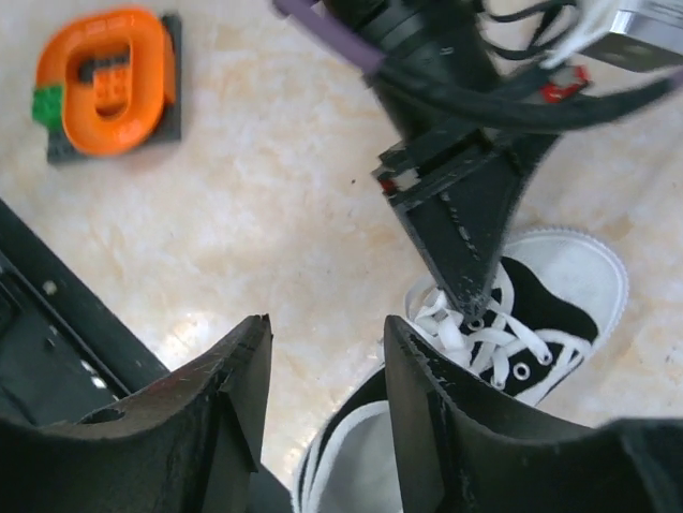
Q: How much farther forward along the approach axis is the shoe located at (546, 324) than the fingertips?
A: Approx. 2.4 in.
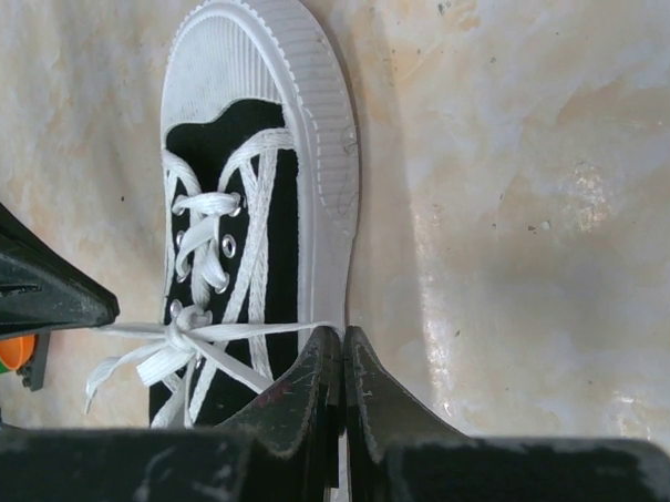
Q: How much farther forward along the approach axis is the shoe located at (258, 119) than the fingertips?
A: Approx. 2.6 in.
